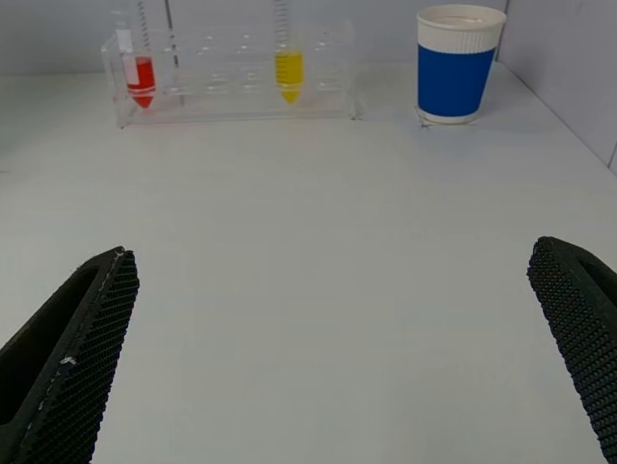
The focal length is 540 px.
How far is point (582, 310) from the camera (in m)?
0.099
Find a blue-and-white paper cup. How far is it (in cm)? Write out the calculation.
Position in the image: (459, 27)
Edges: (418, 64), (491, 64)
Apparent size = 491 - 418 = 73 px
Real size ≈ 6.3 cm
Distance from the camera = focal length · real size / apparent size = 540 · 6.3 / 73 = 46.6 cm
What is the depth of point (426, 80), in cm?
50.3
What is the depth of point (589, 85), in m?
0.470
